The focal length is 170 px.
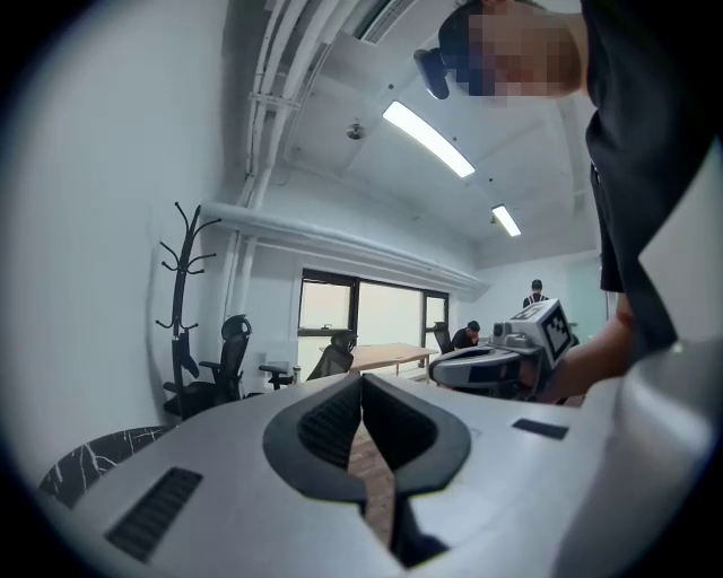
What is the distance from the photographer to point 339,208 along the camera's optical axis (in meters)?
2.277

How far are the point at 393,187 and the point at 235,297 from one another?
2849mm

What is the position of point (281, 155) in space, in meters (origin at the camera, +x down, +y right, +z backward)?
(-1.755, -1.031, -1.764)

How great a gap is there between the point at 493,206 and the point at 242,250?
4244 millimetres

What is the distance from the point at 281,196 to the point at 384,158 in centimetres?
152.8

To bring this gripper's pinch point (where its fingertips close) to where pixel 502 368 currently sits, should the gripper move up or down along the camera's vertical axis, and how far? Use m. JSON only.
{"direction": "down", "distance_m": 0.039}

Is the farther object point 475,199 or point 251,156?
point 475,199

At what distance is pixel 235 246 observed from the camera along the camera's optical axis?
5.169 feet

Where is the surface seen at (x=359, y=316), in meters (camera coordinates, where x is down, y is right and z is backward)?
(0.457, -0.023, -2.843)

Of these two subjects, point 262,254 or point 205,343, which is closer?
point 205,343

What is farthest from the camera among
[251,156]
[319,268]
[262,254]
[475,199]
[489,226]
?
[489,226]

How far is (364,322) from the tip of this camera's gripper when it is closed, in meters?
2.812

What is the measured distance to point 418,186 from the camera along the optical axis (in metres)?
2.573

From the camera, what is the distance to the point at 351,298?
281.9 centimetres

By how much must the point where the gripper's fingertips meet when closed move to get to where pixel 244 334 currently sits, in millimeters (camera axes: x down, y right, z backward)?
(281, -869, -989)

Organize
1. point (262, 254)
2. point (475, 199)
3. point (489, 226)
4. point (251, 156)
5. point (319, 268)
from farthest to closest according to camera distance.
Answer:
point (489, 226) → point (475, 199) → point (319, 268) → point (262, 254) → point (251, 156)

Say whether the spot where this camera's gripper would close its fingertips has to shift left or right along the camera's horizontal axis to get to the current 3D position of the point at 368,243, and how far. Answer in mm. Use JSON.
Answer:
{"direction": "right", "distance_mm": 85}

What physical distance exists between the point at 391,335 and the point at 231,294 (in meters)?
2.648

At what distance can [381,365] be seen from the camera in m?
1.714

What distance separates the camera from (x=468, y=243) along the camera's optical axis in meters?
4.201

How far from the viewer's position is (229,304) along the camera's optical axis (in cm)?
151.5

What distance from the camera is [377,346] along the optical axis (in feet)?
8.446

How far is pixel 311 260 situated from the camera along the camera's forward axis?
2.260 m

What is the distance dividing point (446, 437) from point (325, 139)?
271.9 cm

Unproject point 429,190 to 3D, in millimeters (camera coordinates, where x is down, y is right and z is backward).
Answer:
(-1738, 1196, -2613)

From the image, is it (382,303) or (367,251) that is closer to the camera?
(367,251)

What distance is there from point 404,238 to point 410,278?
0.794m
